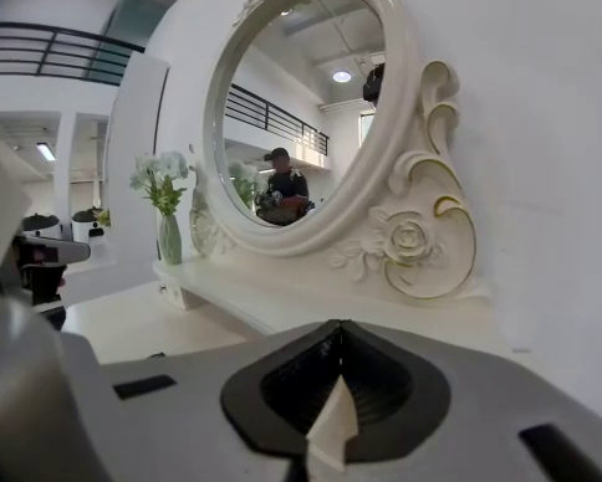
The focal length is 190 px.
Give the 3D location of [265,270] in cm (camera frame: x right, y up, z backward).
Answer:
(-7.1, -5.8, -37.4)

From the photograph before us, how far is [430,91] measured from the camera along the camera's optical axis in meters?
0.15

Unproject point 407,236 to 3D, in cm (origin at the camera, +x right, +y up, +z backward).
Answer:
(11.9, 0.4, -18.9)

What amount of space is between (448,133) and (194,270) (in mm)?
558

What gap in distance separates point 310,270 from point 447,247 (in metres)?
0.21

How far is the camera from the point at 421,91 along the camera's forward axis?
0.493 feet

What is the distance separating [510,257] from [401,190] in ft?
0.62

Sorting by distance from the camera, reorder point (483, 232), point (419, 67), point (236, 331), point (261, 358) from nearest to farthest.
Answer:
point (261, 358)
point (419, 67)
point (483, 232)
point (236, 331)

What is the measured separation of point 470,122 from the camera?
0.519ft

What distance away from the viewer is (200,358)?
0.07 metres

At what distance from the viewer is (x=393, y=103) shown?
171mm

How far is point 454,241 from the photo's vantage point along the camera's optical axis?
171 mm

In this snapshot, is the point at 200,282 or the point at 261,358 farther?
the point at 200,282

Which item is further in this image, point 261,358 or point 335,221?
point 335,221

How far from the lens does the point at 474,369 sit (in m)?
0.04

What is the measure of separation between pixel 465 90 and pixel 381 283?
12.11 inches

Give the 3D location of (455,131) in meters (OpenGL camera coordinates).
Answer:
(0.205, 0.151, -0.174)

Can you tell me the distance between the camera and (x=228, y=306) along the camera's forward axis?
27.0 cm

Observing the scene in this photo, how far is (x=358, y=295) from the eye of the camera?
10.31 inches

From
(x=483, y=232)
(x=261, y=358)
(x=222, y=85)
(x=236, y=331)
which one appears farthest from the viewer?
(x=222, y=85)

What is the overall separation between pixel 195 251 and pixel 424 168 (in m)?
0.60

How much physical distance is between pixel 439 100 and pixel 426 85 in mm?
28
